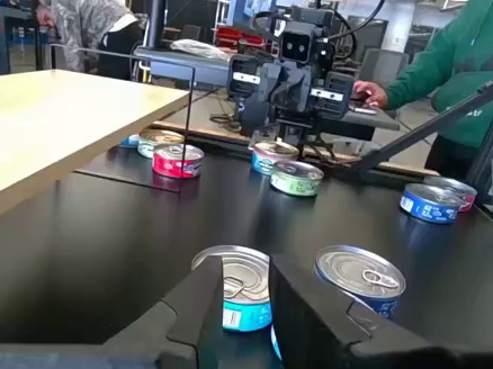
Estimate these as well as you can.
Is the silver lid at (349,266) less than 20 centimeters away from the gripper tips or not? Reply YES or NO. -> NO
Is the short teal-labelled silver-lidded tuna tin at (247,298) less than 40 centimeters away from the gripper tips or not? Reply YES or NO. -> YES
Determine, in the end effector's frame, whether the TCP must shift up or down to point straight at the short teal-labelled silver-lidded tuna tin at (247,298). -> down
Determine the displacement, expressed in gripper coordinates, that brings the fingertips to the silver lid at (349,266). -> right: 13.0 centimeters, down: 13.2 centimeters, forward: 23.7 centimeters
